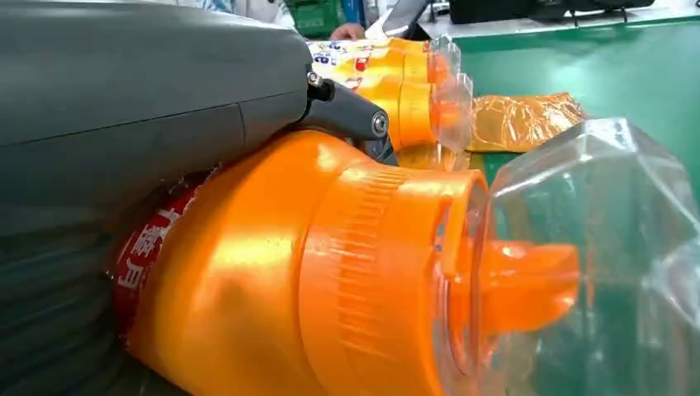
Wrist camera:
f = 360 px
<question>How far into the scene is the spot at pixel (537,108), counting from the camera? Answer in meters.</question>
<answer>I'd say 0.332 meters.</answer>
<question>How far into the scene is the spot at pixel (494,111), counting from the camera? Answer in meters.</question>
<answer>I'd say 0.340 meters.</answer>
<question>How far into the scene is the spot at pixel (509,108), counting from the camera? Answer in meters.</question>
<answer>I'd say 0.339 meters.</answer>
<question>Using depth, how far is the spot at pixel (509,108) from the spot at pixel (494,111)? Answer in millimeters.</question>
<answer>It comes to 15 millimeters.</answer>
